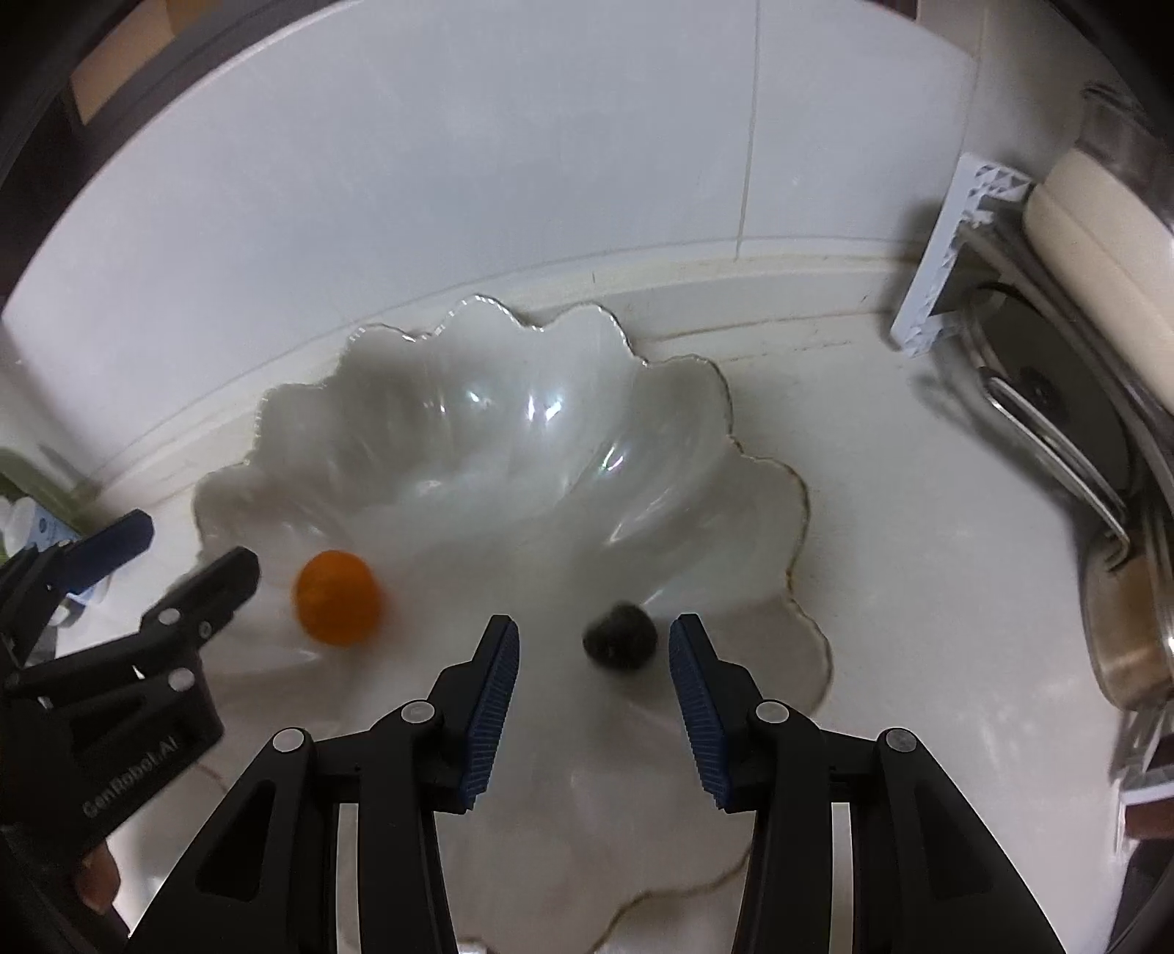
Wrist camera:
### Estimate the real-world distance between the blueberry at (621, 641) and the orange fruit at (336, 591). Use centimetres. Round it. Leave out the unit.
12

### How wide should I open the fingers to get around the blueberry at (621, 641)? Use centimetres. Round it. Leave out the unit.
3

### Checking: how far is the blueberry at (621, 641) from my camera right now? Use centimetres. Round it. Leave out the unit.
17

